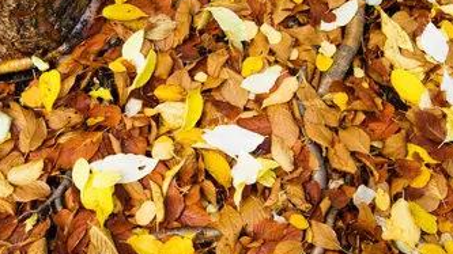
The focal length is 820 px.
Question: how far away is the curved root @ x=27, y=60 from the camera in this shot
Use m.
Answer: Roughly 1.089 m.

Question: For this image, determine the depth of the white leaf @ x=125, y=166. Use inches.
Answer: Roughly 39.3 in.

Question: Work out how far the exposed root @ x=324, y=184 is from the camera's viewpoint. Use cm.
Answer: Roughly 101.1 cm.

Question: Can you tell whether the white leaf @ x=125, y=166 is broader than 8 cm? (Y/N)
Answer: N.

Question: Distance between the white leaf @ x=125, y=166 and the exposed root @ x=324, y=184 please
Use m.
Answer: Roughly 0.245 m.

